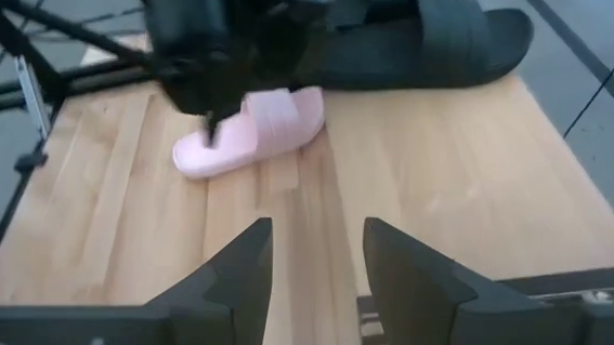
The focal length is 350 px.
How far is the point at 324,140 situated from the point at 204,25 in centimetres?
36.1

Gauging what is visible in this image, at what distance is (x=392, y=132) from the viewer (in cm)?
34.5

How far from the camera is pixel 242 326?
0.064 meters

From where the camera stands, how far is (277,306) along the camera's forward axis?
1.329ft

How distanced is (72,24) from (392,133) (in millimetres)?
597

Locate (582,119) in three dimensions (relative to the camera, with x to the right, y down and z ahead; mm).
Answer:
(979, -190, 1286)

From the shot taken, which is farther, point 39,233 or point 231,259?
point 39,233

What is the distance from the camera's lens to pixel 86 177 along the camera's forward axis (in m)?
0.566

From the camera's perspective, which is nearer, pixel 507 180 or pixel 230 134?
pixel 507 180

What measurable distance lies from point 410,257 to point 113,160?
0.614m

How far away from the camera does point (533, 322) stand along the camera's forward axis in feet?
0.147

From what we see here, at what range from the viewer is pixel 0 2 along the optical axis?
539 millimetres

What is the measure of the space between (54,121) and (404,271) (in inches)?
31.35

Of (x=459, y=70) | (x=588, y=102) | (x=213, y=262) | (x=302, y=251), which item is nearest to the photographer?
(x=213, y=262)

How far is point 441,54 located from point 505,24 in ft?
0.251

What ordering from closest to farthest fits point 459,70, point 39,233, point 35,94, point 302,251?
point 459,70 < point 302,251 < point 39,233 < point 35,94

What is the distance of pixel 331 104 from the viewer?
376 millimetres

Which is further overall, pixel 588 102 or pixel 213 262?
pixel 588 102

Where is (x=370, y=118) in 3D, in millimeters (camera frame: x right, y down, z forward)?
(64, -55, 359)

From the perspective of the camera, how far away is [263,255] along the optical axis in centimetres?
8.2

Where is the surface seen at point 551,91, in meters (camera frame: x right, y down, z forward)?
(0.948, -0.316, 1.393)

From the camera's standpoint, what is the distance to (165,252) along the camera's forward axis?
1.526ft

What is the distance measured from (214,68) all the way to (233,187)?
1.058 feet
